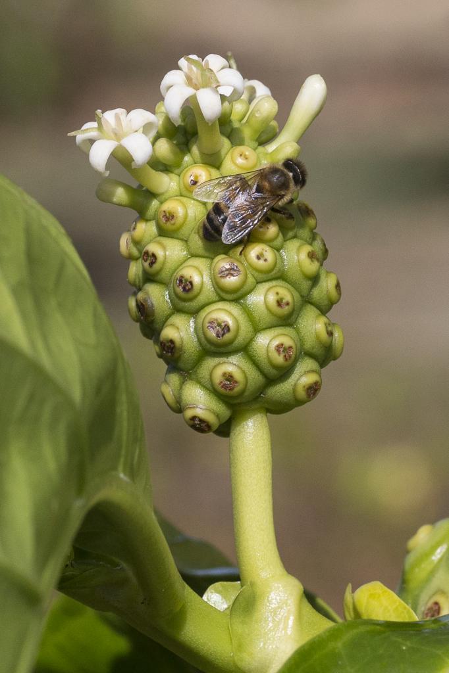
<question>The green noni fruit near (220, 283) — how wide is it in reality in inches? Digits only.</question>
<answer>0.9</answer>
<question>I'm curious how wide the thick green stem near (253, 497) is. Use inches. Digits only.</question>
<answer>0.2</answer>
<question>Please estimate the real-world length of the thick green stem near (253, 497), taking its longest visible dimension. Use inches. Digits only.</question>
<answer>0.8</answer>
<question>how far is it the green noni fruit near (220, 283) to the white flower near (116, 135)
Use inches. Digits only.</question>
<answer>0.8</answer>
